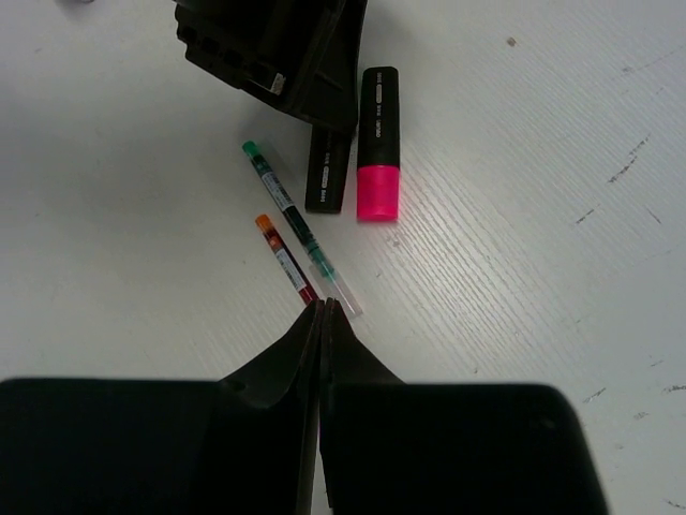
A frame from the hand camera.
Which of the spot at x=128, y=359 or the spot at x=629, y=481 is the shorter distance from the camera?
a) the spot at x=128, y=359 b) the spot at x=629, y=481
b
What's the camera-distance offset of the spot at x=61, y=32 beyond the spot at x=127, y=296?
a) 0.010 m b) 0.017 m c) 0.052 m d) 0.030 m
c
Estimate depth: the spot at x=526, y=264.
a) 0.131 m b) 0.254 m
b
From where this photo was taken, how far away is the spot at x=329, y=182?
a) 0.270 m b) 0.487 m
a
